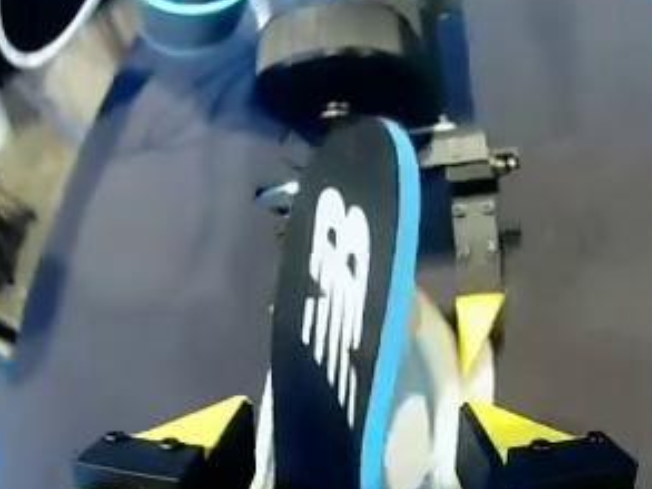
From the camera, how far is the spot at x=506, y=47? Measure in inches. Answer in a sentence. Measured from the camera, the spot at x=506, y=47 is 13.2 in away.
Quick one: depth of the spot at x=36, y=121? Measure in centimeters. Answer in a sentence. The spot at x=36, y=121 has a depth from the camera of 248.9 cm.
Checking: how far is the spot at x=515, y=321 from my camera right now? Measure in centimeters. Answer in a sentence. Measured from the camera, the spot at x=515, y=321 is 23.9 cm away.
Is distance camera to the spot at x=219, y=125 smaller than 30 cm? No.
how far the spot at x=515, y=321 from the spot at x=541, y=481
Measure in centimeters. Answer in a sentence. The actual distance between the spot at x=515, y=321 and the spot at x=541, y=481 is close to 18.2 cm.
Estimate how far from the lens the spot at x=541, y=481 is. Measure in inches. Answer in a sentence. The distance from the camera to the spot at x=541, y=481 is 2.7 in.
